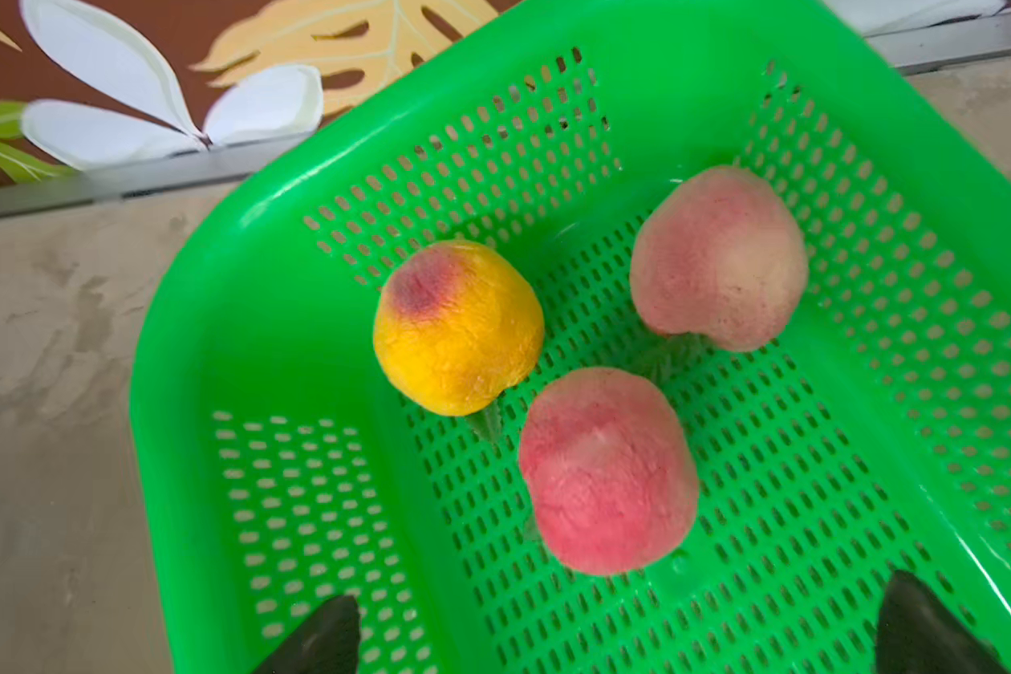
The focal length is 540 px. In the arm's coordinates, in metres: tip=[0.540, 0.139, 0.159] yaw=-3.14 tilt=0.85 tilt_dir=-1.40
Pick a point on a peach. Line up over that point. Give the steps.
Peach: at (604, 456)
Going straight down, the gripper lands at: (643, 579)
Offset right in the image: about -0.006 m
Offset up in the image: about 0.037 m
Image right, in the arm's axes = (cos(yaw), sin(yaw)) = (cos(-3.14), sin(-3.14)) = (-1.000, -0.002)
Image up, in the arm's axes = (-sin(yaw), cos(yaw)) = (0.002, -1.000)
Move = offset right * image right + offset up * image up = -0.006 * (-1.000, -0.002) + 0.037 * (0.002, -1.000) = (0.006, -0.037) m
New position = tip + move = (0.540, 0.139) + (0.006, -0.037) = (0.546, 0.102) m
Distance to move = sqrt(0.006^2 + (-0.037)^2) = 0.037 m
Lined up already (within 0.02 m)? 0.037 >= 0.02, so no
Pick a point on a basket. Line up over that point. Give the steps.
Basket: at (973, 430)
Going straight down, the gripper lands at: (643, 579)
Offset right in the image: about 0.118 m
Offset up in the image: about 0.048 m
Image right, in the arm's axes = (cos(yaw), sin(yaw)) = (cos(-3.14), sin(-3.14)) = (-1.000, -0.002)
Image up, in the arm's axes = (-sin(yaw), cos(yaw)) = (0.002, -1.000)
Move = offset right * image right + offset up * image up = 0.118 * (-1.000, -0.002) + 0.048 * (0.002, -1.000) = (-0.118, -0.048) m
New position = tip + move = (0.540, 0.139) + (-0.118, -0.048) = (0.422, 0.091) m
Distance to move = sqrt((-0.118)^2 + (-0.048)^2) = 0.127 m
Lined up already (within 0.02 m)? 0.127 >= 0.02, so no
